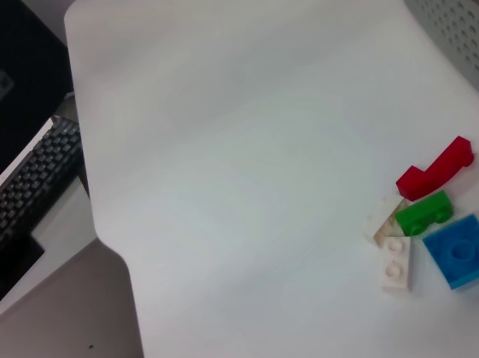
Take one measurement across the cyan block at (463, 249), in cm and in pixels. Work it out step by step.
Real span ≈ 3.3 cm
Edge pixels: (451, 224), (477, 278)
Span in the image = √((477 - 451)² + (278 - 224)²) = 60 px
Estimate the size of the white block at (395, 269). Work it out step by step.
Real span ≈ 3.1 cm
Edge pixels: (395, 290), (396, 238)
Span in the image = √((396 - 395)² + (290 - 238)²) = 52 px
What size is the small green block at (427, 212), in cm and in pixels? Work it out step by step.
Real span ≈ 3.1 cm
Edge pixels: (400, 226), (450, 202)
Span in the image = √((450 - 400)² + (226 - 202)²) = 55 px
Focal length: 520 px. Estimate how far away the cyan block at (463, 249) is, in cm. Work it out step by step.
Depth = focal length × real span / span in the image = 520 × 3.3 / 60 = 28.6 cm
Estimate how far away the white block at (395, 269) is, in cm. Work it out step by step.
Depth = focal length × real span / span in the image = 520 × 3.1 / 52 = 31.0 cm
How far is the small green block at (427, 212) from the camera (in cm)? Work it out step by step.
Depth = focal length × real span / span in the image = 520 × 3.1 / 55 = 29.3 cm
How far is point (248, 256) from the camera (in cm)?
35.8
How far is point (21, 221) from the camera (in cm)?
80.1
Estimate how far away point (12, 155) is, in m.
0.763
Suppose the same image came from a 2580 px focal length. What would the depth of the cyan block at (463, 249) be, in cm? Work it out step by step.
Depth = focal length × real span / span in the image = 2580 × 3.3 / 60 = 141.9 cm
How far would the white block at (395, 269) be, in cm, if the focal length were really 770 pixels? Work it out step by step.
Depth = focal length × real span / span in the image = 770 × 3.1 / 52 = 45.9 cm
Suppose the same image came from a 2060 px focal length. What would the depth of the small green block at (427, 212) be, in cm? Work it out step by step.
Depth = focal length × real span / span in the image = 2060 × 3.1 / 55 = 116.1 cm
